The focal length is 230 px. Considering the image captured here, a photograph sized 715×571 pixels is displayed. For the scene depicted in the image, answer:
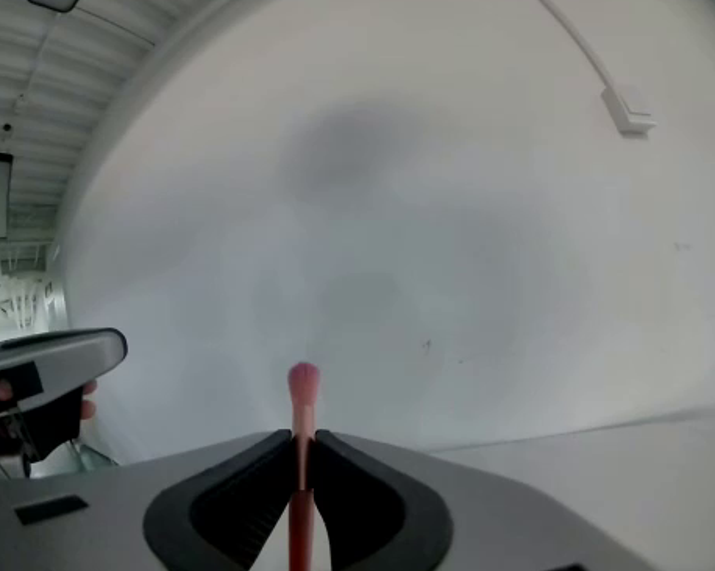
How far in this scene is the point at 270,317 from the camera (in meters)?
0.51

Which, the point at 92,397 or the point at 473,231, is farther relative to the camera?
the point at 92,397

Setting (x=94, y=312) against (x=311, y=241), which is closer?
(x=311, y=241)

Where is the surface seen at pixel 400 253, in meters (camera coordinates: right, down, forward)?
(0.076, -0.057, 0.430)

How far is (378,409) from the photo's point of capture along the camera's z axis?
45.2 centimetres

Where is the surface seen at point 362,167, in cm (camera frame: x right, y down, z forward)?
(1.6, -22.3, 44.0)

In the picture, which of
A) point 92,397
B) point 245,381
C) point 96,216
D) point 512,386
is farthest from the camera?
point 92,397

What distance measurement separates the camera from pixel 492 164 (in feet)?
1.26

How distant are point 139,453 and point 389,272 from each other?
1.71 metres

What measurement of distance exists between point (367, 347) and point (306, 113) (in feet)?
1.69

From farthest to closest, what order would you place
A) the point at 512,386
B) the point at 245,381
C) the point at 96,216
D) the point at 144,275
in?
the point at 96,216, the point at 144,275, the point at 245,381, the point at 512,386

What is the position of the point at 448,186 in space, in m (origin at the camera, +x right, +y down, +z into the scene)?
(0.160, -0.171, 0.404)

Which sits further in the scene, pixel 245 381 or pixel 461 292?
pixel 245 381

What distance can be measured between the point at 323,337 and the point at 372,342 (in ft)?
0.33

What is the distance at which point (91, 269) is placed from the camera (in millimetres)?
831

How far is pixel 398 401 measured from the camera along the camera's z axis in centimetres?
44.0

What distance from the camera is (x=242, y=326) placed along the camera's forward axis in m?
0.53

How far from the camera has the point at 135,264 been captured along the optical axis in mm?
667

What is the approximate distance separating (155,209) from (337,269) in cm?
69.5

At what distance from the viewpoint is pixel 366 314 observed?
448 mm

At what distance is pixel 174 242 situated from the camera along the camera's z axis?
591mm

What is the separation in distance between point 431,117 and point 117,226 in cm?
119.5

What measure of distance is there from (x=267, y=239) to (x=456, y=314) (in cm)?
40.7
